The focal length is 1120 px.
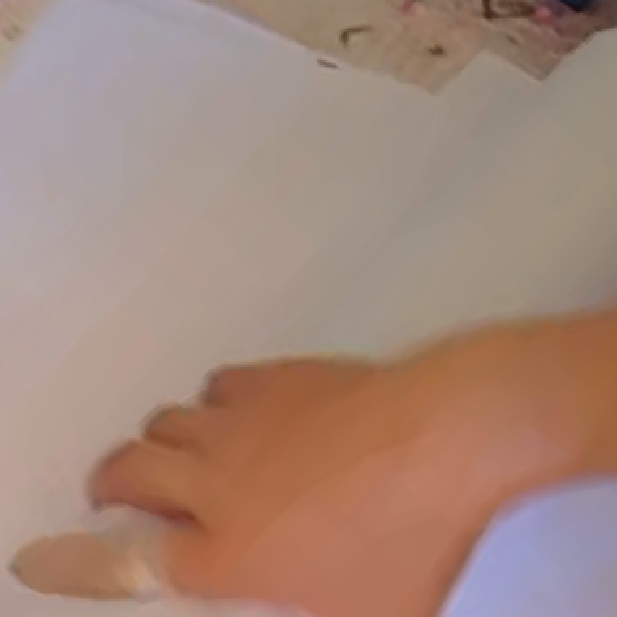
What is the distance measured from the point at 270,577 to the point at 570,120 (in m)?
0.339

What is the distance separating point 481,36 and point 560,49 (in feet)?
0.159

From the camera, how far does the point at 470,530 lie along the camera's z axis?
0.378 metres

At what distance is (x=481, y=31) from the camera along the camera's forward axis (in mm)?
673

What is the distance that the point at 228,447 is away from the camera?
1.325ft

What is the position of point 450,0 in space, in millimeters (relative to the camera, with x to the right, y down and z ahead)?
(89, -192, 693)

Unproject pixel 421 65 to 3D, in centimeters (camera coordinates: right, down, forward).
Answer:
(6.7, -14.4, 66.2)

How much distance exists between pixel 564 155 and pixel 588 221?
1.71 inches

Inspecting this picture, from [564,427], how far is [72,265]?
0.787 feet

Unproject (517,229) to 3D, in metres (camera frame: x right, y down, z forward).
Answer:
(0.119, -0.046, 0.653)

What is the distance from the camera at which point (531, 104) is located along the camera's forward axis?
618 mm

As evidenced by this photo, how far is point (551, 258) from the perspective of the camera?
0.657 m

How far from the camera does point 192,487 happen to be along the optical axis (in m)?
0.399

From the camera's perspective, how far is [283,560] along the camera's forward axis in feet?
1.216

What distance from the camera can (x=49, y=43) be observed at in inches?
24.75

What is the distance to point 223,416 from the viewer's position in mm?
415

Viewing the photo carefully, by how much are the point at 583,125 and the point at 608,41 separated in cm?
4.9
